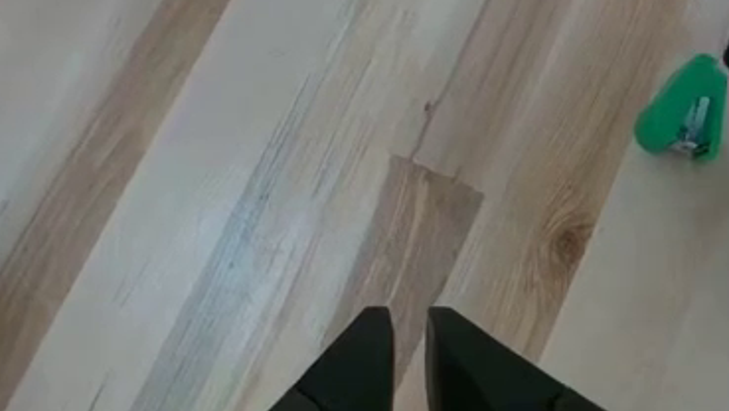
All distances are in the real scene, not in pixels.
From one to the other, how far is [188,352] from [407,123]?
125mm

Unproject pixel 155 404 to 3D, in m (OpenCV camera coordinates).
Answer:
(-0.079, 0.075, 0.238)

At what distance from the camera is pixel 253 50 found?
0.881ft

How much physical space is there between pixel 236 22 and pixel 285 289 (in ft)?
0.376

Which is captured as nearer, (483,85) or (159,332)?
(159,332)

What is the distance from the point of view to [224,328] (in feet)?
0.801

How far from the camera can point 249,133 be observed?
0.261 m

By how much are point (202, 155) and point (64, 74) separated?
70 mm

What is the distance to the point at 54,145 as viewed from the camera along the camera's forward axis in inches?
10.23

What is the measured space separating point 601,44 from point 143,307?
214 mm

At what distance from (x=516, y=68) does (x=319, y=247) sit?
11.0cm

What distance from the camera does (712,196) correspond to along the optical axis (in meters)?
0.254

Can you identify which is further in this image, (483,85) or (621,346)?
(483,85)

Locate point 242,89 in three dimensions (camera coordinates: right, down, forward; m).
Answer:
(-0.051, -0.048, 0.265)

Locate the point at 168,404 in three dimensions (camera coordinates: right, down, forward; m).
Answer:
(-0.074, 0.075, 0.238)

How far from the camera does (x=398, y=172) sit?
257 millimetres

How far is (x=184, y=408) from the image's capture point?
238mm

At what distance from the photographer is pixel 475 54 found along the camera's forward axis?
268mm

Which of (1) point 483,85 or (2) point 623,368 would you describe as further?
(1) point 483,85

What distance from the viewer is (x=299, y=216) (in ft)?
0.831
